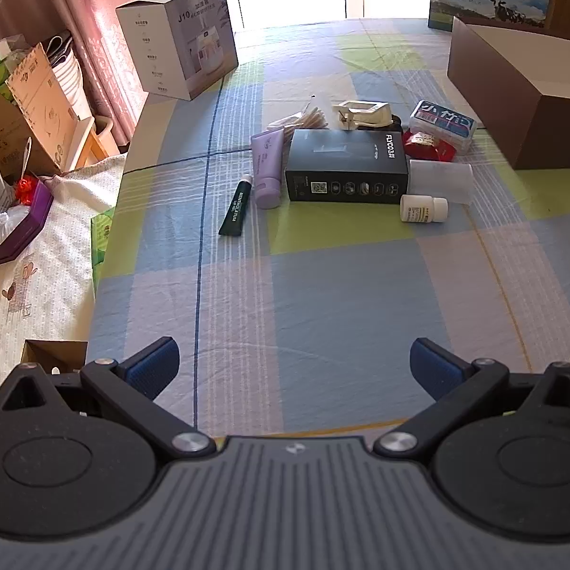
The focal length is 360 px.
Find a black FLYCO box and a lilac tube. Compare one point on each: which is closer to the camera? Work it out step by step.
Black FLYCO box: at (332, 165), depth ≈ 35.3 cm
Lilac tube: at (266, 143), depth ≈ 40.6 cm
Compare the depths: 35.3 < 40.6
Closer to the camera: black FLYCO box
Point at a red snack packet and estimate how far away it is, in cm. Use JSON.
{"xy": [421, 146], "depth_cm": 39.6}
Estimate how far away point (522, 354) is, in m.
0.262
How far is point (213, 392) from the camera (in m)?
0.275
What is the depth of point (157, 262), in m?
0.359
